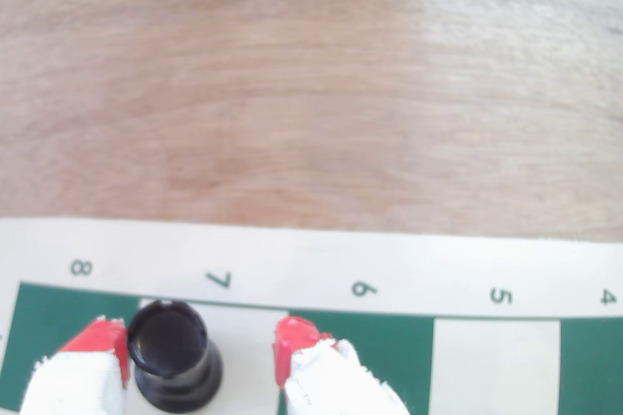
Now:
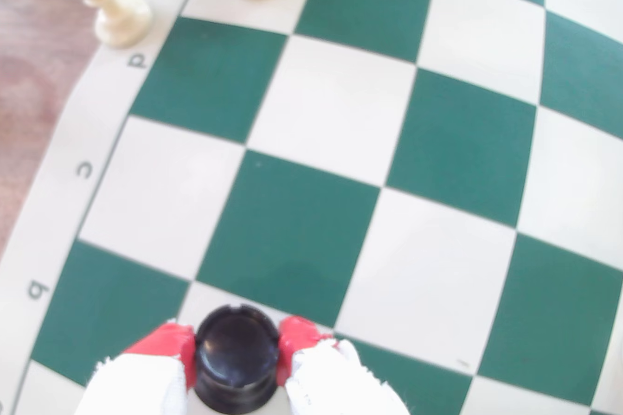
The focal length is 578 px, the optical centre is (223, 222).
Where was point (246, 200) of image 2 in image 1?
out of view
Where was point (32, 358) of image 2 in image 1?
moved
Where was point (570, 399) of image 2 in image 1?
out of view
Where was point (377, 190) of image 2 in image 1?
out of view
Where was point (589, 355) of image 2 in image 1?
out of view
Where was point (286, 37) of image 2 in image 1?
out of view
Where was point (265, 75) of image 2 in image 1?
out of view
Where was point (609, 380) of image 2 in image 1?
out of view
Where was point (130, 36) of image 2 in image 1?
out of view
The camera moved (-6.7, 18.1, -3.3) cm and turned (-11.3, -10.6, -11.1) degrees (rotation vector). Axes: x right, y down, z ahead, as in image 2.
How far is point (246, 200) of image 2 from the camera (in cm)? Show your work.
Same point in image 1: out of view, so can't triangulate
Depth ≈ 14.4 cm
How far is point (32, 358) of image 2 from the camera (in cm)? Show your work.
Same point in image 1: it moved, so can't triangulate
Depth ≈ 14.6 cm
